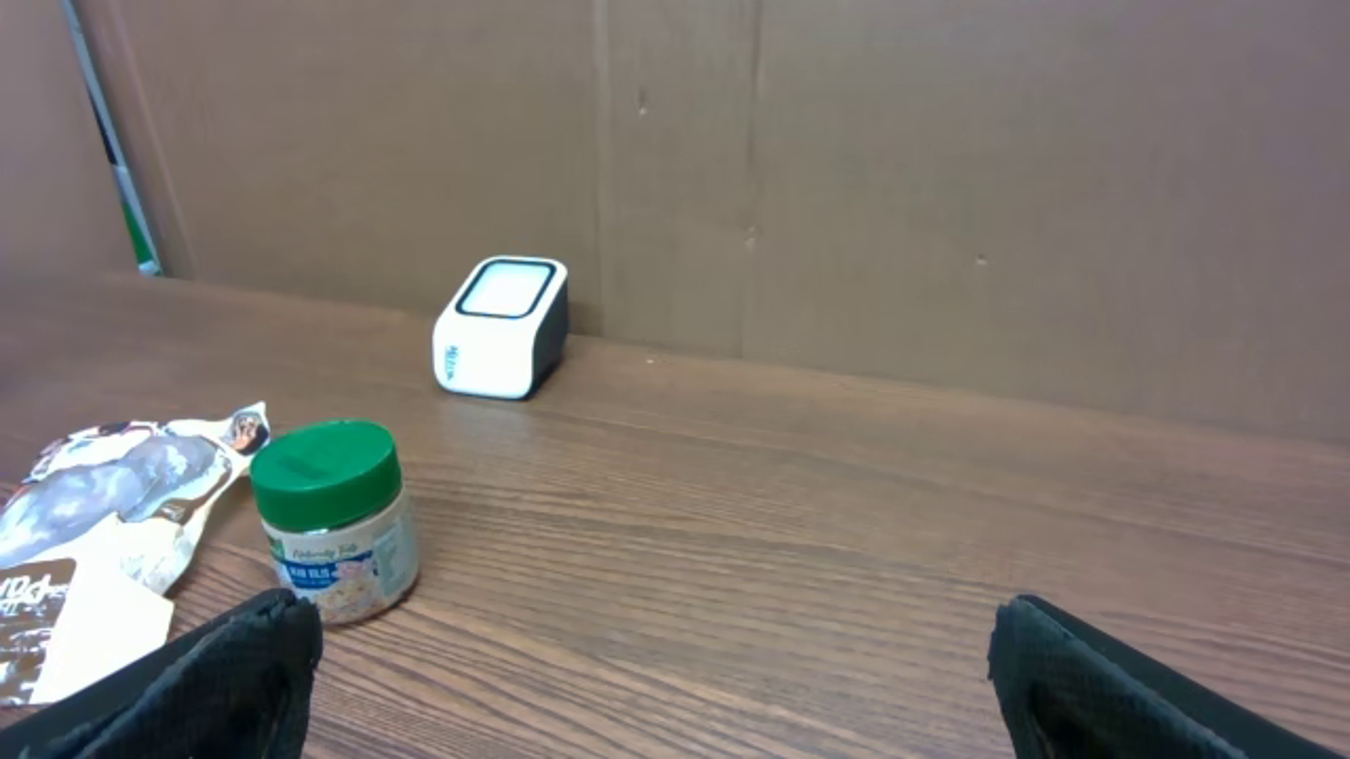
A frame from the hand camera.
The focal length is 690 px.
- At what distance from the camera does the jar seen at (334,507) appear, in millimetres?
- Around 310 millimetres
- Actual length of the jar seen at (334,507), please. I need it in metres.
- Around 0.098 metres
